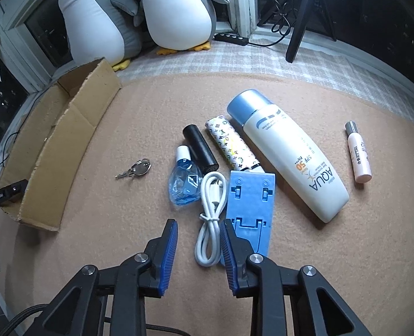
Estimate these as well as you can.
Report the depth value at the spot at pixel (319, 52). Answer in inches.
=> around 10.2in
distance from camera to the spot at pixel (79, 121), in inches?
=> around 7.3in
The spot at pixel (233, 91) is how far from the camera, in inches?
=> around 8.4in
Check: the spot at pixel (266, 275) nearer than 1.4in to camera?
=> no
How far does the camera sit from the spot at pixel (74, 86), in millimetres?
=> around 259mm
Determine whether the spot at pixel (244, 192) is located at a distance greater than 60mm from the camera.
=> yes
